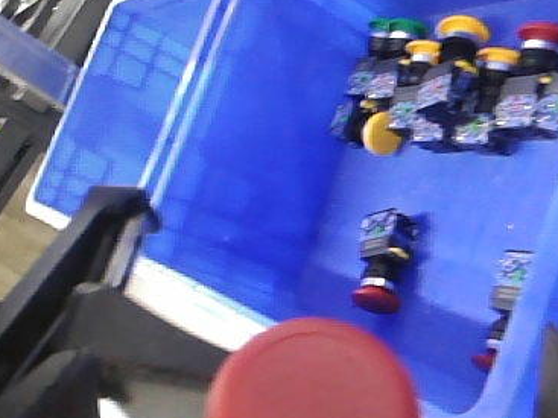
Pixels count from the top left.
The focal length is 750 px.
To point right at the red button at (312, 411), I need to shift 0.1 cm to the left and 1.2 cm down.
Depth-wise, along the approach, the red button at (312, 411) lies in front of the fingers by 1.3 cm.
